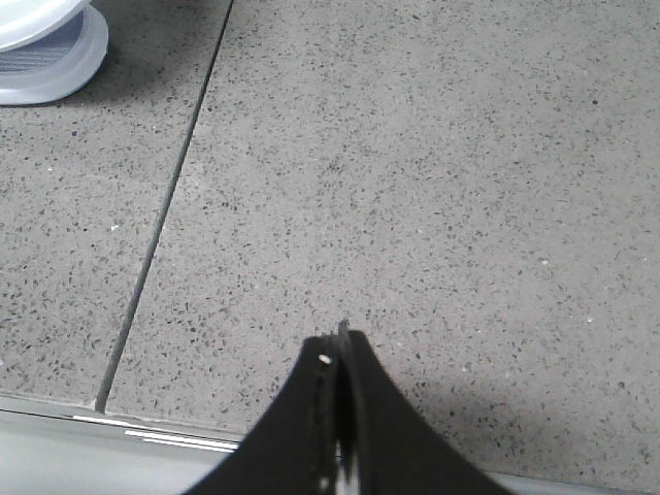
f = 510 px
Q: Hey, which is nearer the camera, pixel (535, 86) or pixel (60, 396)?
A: Pixel (60, 396).
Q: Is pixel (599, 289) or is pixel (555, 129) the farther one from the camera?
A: Pixel (555, 129).
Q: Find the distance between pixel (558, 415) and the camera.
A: 232 mm.
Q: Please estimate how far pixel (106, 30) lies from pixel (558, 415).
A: 325 mm.
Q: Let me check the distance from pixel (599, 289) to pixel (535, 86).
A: 136 mm.
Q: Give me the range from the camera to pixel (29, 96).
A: 295 mm.
